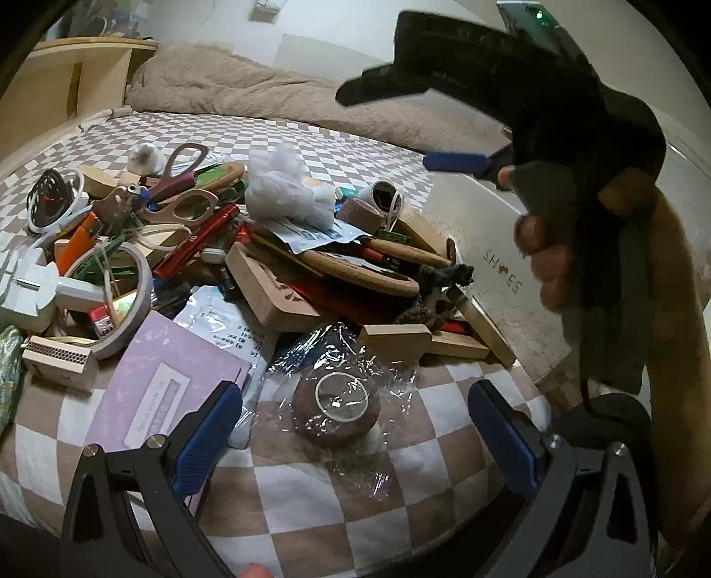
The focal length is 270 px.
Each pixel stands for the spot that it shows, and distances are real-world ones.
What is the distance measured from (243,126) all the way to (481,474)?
93.2 centimetres

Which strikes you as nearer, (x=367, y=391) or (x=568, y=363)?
(x=367, y=391)

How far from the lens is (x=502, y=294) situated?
268 millimetres

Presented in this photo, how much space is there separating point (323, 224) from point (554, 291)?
0.168 meters

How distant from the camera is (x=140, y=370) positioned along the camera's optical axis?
0.104m

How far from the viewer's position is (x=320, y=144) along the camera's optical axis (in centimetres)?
64.8

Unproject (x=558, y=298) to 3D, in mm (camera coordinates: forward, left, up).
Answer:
(99, -94, 3)

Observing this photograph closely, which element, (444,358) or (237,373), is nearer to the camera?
(237,373)

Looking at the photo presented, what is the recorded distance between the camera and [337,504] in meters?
0.117

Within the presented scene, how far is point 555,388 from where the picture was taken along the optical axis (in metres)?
0.229

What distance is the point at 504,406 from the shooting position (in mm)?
83

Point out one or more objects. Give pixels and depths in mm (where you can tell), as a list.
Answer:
- white plug (27, 289)
- checked bedcover (320, 138)
- crumpled white bag (285, 189): 165 mm
- purple card (165, 383): 109 mm
- white box (502, 262): 266 mm

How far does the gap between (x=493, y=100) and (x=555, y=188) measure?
0.047 metres

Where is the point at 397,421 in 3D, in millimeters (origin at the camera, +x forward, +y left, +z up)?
(164, -28, -74)

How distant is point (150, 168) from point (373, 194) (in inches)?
10.35

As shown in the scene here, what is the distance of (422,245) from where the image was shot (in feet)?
0.998

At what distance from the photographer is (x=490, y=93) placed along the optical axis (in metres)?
0.078

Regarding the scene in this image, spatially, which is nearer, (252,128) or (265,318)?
(265,318)
